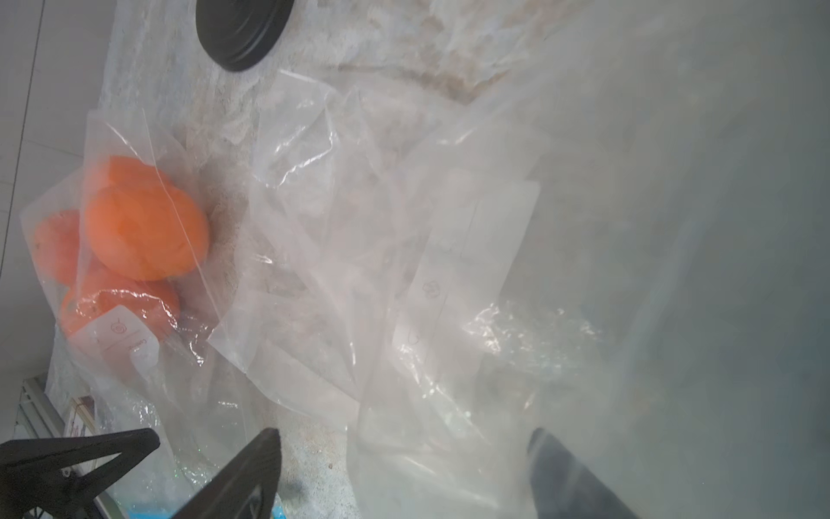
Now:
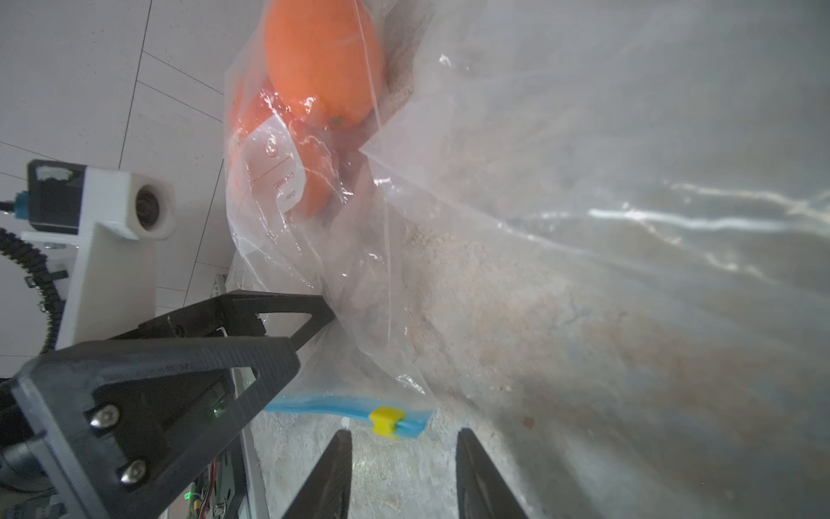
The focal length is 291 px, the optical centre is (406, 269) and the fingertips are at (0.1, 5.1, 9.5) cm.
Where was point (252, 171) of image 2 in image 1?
[101, 343]
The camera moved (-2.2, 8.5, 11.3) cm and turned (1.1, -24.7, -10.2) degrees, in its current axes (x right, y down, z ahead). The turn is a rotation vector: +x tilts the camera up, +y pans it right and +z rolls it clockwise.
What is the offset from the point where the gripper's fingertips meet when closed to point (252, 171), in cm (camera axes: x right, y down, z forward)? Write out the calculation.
Match in image 1: (101, 343)
Lens distortion: small, but non-square pixels can throw off triangulation
Depth ~ 19.7 cm
Right of the camera ~ -10.4 cm
Down from the camera ~ -6.2 cm
From the fingertips = (right, down, depth) - fingertips = (-10.4, -6.2, 19.7) - (0.1, 5.1, 9.5) = (-10.5, -11.3, 10.2) cm
Between the fingers? no
